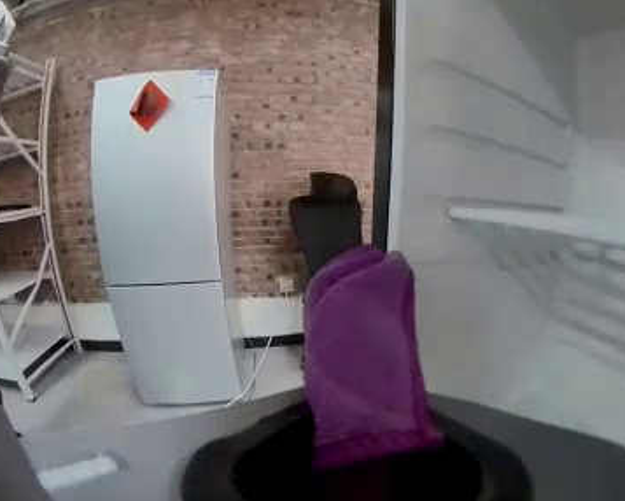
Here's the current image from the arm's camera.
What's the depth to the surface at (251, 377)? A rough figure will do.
4 ft.
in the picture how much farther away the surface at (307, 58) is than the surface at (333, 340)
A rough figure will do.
4 ft.
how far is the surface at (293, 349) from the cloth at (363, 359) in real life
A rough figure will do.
5 ft.
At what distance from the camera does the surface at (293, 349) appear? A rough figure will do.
5 ft.
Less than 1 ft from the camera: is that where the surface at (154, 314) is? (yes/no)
No.
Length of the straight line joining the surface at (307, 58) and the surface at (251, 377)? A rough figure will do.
6 ft.
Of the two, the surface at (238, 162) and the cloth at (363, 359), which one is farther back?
The surface at (238, 162).
